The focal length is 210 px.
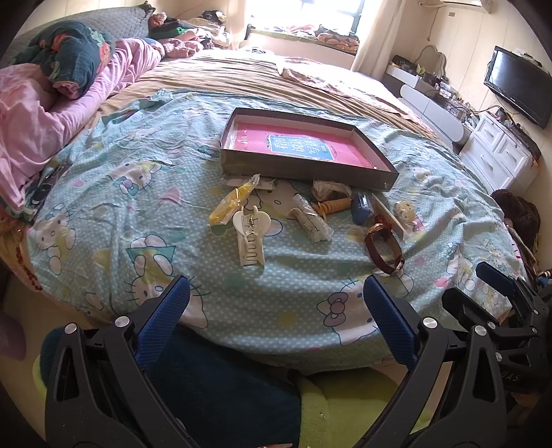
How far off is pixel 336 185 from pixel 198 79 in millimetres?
747

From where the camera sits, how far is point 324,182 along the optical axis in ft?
1.036

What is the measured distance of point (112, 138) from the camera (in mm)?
343

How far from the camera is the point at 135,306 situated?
191mm

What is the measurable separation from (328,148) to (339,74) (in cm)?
119.1

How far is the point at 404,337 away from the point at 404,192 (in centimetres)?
40.0

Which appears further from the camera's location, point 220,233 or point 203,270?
point 220,233

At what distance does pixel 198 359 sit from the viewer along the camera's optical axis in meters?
0.167

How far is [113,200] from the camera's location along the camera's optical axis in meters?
0.240

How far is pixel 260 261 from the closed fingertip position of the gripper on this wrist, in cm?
10.0

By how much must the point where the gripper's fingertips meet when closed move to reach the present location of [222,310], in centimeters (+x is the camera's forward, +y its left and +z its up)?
(7.2, 5.5, -6.0)

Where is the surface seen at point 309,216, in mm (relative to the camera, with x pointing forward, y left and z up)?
(262, -43, 5)

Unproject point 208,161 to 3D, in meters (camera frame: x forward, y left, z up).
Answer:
(0.337, 0.113, 0.100)

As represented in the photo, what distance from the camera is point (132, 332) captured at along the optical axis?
0.061m

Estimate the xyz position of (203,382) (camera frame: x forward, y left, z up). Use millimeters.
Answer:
(150, 68, -155)

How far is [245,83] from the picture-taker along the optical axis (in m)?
0.679

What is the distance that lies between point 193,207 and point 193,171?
0.078m

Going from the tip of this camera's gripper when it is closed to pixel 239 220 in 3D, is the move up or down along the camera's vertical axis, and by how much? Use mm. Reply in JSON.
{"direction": "up", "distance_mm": 35}

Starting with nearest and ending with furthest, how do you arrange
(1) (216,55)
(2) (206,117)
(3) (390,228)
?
(3) (390,228), (2) (206,117), (1) (216,55)

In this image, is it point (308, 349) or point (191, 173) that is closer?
point (308, 349)

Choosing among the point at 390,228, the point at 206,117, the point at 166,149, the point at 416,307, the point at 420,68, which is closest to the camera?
the point at 416,307

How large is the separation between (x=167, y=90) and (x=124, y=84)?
27.4 centimetres

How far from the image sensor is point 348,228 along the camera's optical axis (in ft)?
0.933

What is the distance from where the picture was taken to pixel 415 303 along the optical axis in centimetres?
22.1

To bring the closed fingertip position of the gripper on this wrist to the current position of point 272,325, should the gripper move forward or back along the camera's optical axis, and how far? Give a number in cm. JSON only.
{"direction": "forward", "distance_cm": 7.5}

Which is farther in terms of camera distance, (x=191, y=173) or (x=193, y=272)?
(x=191, y=173)

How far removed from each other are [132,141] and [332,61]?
2890 mm
